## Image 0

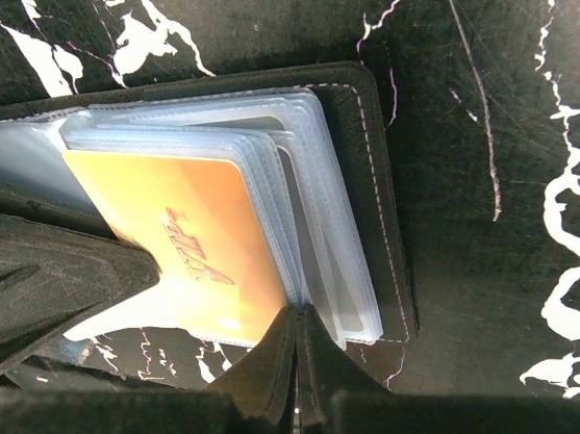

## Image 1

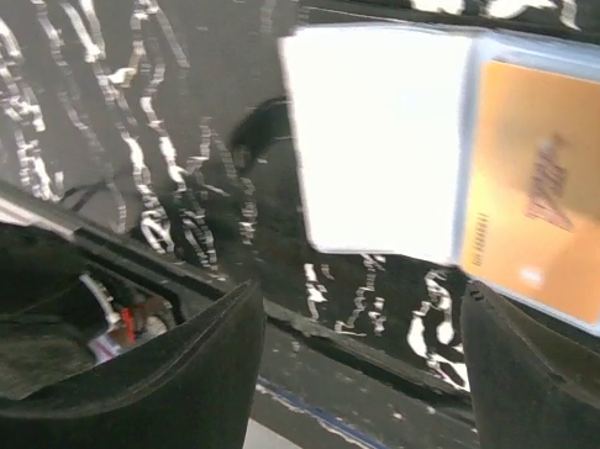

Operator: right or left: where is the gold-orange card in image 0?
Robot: left
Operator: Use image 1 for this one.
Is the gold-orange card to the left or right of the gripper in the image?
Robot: right
